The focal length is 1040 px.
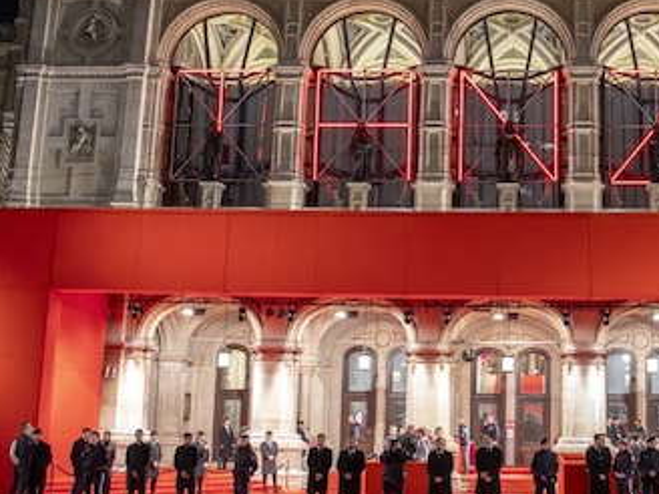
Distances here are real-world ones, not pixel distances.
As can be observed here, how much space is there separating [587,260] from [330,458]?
685cm

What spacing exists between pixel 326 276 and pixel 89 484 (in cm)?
628

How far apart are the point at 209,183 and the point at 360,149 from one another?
427 centimetres

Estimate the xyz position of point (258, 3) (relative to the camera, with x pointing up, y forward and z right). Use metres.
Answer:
(6.73, 29.27, -1.92)

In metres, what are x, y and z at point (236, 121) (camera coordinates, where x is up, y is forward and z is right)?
(3.89, 33.05, -2.81)

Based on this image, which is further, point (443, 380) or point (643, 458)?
point (443, 380)

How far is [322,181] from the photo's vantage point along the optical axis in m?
30.1

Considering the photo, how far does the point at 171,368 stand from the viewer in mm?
31468

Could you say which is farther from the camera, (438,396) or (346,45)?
(346,45)

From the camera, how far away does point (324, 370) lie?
101 feet

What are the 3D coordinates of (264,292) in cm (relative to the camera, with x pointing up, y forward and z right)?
(-98, 2350, -137)

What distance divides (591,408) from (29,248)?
13760 millimetres

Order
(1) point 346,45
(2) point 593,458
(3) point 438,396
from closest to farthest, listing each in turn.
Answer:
(2) point 593,458 < (3) point 438,396 < (1) point 346,45

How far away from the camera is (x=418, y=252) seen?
22877 millimetres

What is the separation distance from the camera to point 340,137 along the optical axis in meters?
33.2

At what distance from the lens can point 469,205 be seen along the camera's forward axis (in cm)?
2884

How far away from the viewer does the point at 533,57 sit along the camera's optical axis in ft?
109

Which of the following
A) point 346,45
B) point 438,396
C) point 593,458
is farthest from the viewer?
point 346,45

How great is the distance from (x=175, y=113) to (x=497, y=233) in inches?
451

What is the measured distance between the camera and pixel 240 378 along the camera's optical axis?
3230 cm

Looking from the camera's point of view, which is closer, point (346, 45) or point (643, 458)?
point (643, 458)

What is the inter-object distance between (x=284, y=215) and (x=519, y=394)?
9.98 meters

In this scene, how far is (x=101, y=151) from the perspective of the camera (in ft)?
94.7
